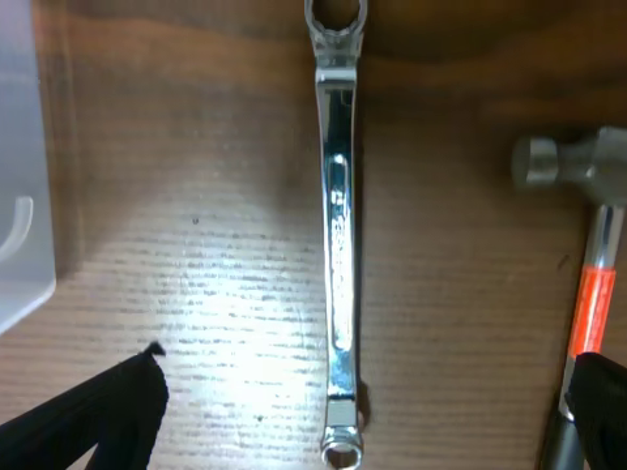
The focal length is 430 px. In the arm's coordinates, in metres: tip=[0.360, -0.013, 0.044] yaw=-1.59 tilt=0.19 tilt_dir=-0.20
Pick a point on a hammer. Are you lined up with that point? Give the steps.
Hammer: at (606, 162)
Where the gripper would land: (358, 298)
Offset right in the picture: about 0.073 m
Offset up in the picture: about 0.047 m
Picture right, in the arm's axes = (cos(yaw), sin(yaw)) = (cos(-1.59), sin(-1.59)) = (-0.019, -1.000)
Picture up, in the arm's axes = (-sin(yaw), cos(yaw)) = (1.000, -0.019)
Move = offset right * picture right + offset up * picture up = 0.073 * (-0.019, -1.000) + 0.047 * (1.000, -0.019) = (0.046, -0.074) m
Target = tip + move = (0.360, -0.013) + (0.046, -0.074) = (0.406, -0.087) m
Distance to move = sqrt(0.046^2 + (-0.074)^2) = 0.087 m
Lined up (within 0.02 m)? 0.087 >= 0.02, so no
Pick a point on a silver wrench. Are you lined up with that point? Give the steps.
Silver wrench: at (336, 45)
Where the gripper would land: (358, 298)
Offset right in the picture: about -0.007 m
Offset up in the picture: about 0.080 m
Picture right, in the arm's axes = (cos(yaw), sin(yaw)) = (cos(-1.59), sin(-1.59)) = (-0.019, -1.000)
Picture up, in the arm's axes = (-sin(yaw), cos(yaw)) = (1.000, -0.019)
Move = offset right * picture right + offset up * picture up = -0.007 * (-0.019, -1.000) + 0.080 * (1.000, -0.019) = (0.080, 0.005) m
Target = tip + move = (0.360, -0.013) + (0.080, 0.005) = (0.440, -0.008) m
Distance to move = sqrt(0.080^2 + 0.005^2) = 0.080 m
Lined up (within 0.02 m)? 0.080 >= 0.02, so no
